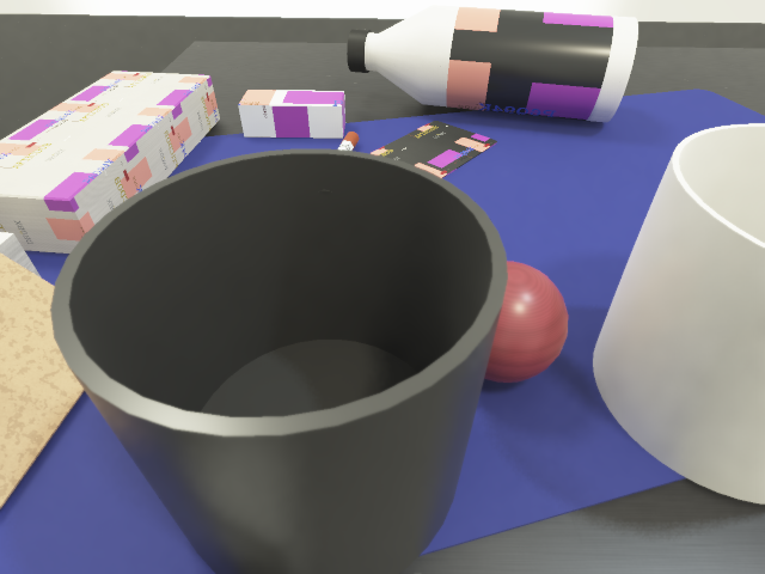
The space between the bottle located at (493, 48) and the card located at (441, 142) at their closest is 1.6 cm.
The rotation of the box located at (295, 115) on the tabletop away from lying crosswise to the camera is 1 degree.
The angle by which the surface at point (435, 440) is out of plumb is 0 degrees.
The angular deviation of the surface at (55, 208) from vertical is 0 degrees.
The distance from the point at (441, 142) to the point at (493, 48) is 7.0 cm.
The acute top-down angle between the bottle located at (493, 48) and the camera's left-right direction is 13 degrees.
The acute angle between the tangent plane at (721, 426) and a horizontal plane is 87 degrees.
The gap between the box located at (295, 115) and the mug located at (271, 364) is 15.0 cm.
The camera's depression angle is 42 degrees.
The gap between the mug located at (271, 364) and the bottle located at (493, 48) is 19.1 cm.
